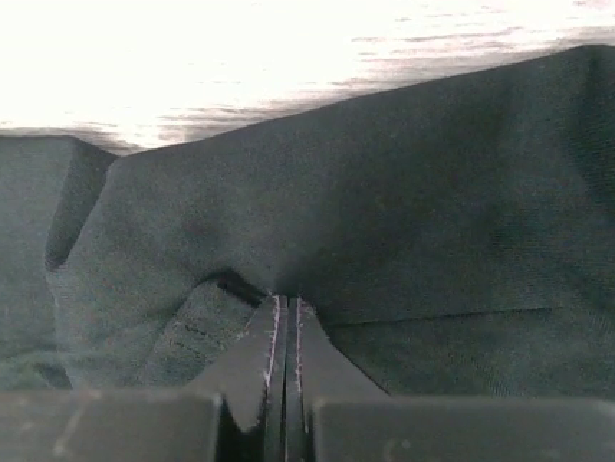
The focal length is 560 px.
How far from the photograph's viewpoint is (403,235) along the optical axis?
137mm

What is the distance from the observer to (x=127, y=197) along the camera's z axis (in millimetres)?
150

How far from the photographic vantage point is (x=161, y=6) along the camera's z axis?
0.145 metres

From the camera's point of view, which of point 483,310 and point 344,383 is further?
point 483,310

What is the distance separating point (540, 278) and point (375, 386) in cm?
6.3

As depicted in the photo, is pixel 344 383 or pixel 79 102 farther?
pixel 79 102

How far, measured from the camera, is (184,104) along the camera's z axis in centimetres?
15.1

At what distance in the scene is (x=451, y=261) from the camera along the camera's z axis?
13.6 centimetres

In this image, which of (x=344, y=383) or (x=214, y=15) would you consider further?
(x=214, y=15)

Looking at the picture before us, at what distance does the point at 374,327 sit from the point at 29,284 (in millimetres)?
116

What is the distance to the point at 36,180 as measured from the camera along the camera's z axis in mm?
171

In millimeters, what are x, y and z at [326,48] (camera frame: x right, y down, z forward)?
(5, -43, 133)

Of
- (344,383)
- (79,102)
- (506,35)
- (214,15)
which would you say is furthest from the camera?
(79,102)

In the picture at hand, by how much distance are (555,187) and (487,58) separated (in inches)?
1.25

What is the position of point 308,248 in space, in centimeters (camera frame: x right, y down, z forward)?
(0.0, 0.4, 14.2)

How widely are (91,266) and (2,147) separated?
0.051m

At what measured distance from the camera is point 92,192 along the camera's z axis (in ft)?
0.535

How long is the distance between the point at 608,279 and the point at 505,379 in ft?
0.114

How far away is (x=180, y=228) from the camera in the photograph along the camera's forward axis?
14.9cm

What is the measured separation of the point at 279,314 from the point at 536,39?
0.081 m

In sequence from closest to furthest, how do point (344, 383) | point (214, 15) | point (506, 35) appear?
point (344, 383), point (506, 35), point (214, 15)

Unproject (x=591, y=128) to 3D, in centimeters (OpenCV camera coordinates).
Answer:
(5.9, -2.1, 11.8)

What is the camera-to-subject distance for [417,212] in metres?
0.133
